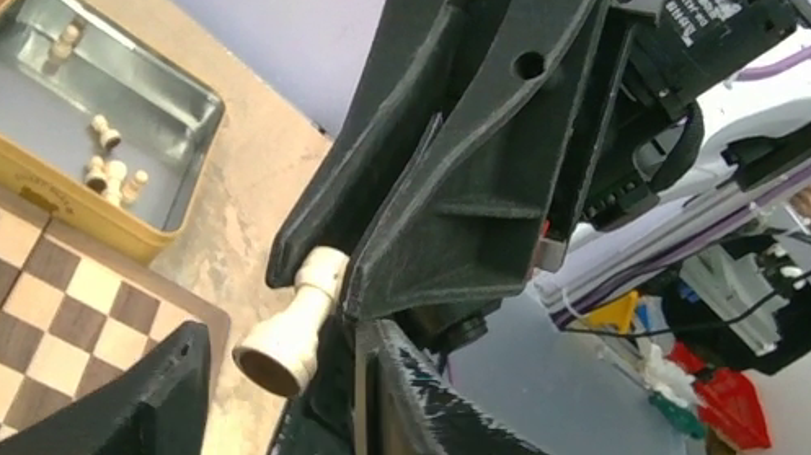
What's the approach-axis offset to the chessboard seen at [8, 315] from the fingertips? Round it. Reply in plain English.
About 15 cm, forward only.

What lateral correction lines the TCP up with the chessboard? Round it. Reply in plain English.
Something like 18 cm left.

